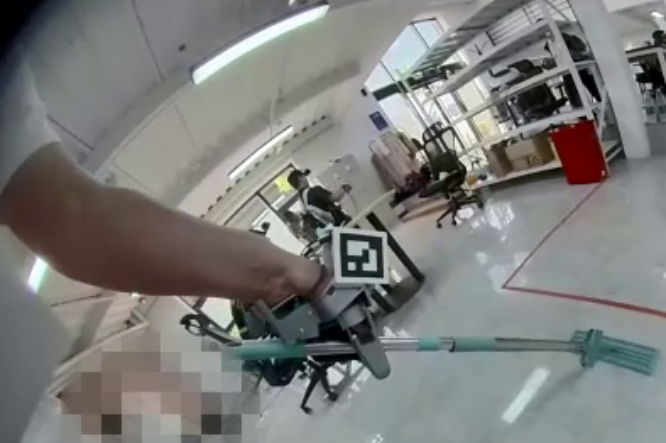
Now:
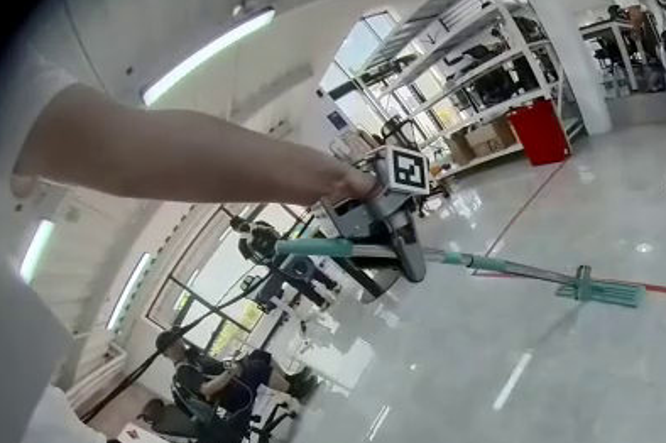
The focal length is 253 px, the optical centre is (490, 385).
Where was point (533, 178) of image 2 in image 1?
[569, 197]
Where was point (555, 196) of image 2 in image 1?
[589, 217]
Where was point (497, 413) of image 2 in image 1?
[513, 429]
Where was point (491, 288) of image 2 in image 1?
[519, 303]
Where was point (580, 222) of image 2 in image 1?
[613, 245]
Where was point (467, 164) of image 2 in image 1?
[503, 177]
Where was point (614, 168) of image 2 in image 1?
[650, 194]
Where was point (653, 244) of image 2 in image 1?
out of view
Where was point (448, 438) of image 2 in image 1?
out of view
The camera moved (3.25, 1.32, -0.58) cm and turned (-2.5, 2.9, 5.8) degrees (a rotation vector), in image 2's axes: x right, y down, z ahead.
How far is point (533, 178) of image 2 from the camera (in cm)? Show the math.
Same point in image 1: (569, 197)
Lens distortion: too large to triangulate
Depth ≈ 155.6 cm
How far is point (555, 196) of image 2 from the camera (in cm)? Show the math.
Same point in image 1: (589, 217)
Lens distortion: too large to triangulate
Depth ≈ 134.5 cm
